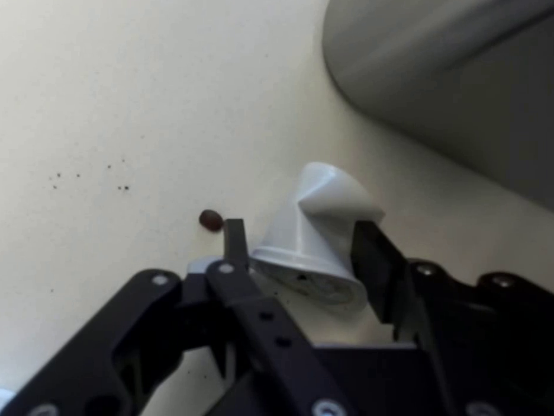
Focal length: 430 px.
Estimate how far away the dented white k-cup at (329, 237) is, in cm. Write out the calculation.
True span ≈ 4.9 cm
Opposite edges: (299, 293), (359, 183)
Apparent span = √((359 − 299)² + (293 − 183)²) = 125 px
Depth = focal length × true span ÷ apparent span = 430 × 4.9 ÷ 125 = 16.9 cm
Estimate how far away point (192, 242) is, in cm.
18.2
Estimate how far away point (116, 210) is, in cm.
17.8
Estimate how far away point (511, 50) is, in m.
0.110
